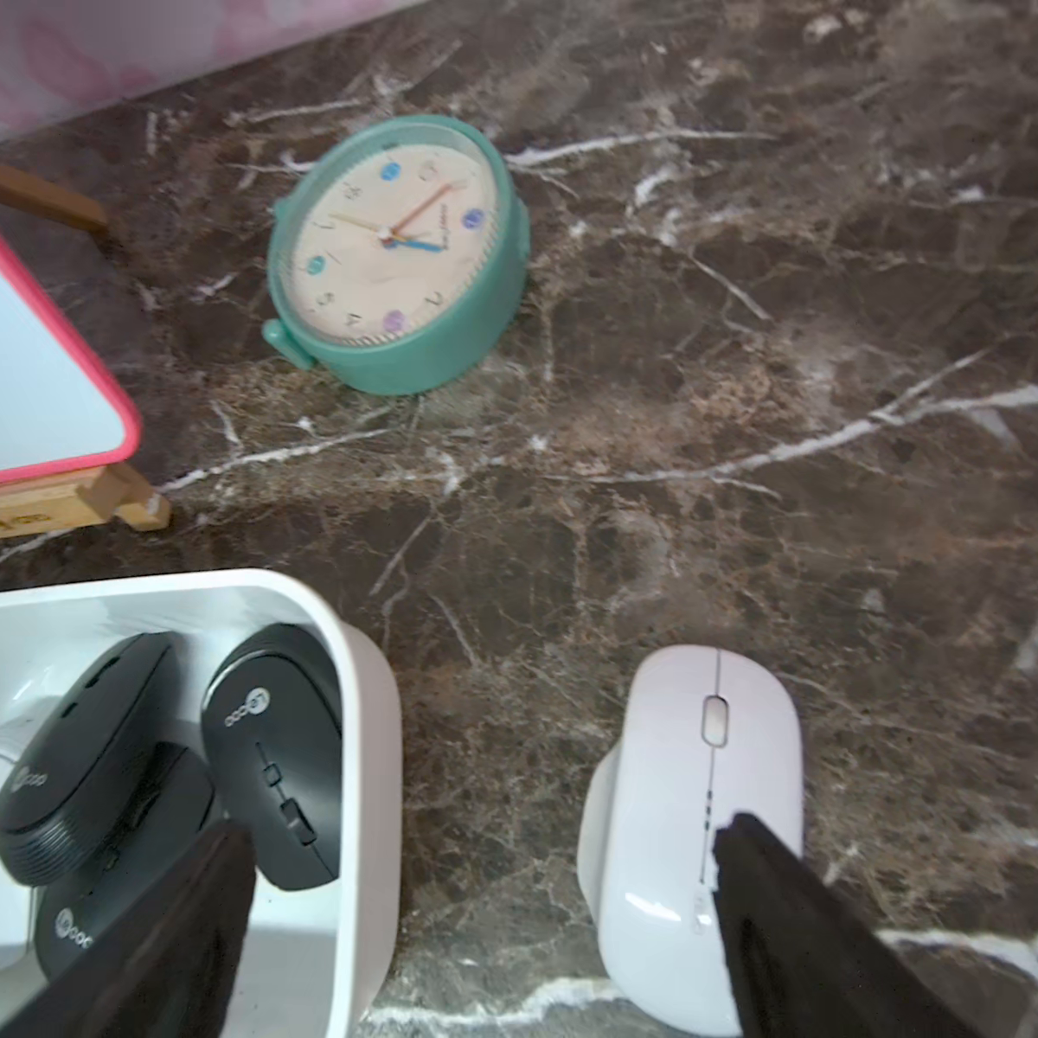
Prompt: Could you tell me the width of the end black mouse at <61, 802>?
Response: About 1.9 in.

